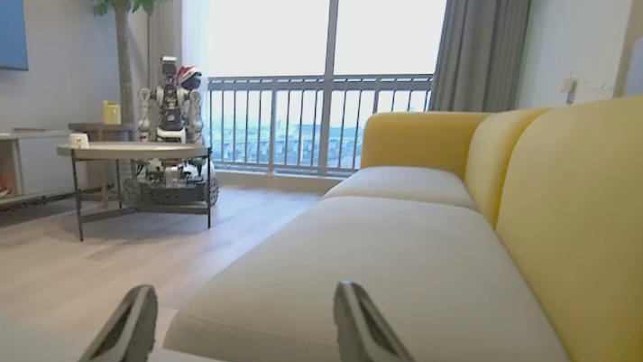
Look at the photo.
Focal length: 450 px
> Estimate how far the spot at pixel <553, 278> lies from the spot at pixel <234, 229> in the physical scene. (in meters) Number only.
1.939
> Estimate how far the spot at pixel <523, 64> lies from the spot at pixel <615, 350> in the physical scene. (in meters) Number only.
3.216
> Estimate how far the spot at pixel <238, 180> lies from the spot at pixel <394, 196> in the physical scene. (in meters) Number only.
2.700
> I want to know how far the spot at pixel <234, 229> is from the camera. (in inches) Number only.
100.4
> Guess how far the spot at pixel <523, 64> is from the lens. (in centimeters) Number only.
345.6
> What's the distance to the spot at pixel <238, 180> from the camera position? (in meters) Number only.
4.272
